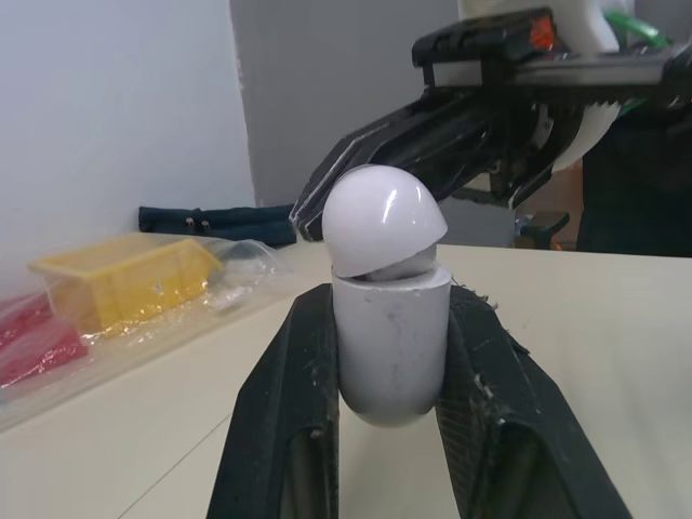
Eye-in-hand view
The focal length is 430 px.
camera-to-pixel (161, 257) distance (inches): 19.2
range offset pixel (125, 215) behind pixel (657, 480) (inches): 17.0
pixel (620, 417) to pixel (479, 148) depth separation (inches): 5.8
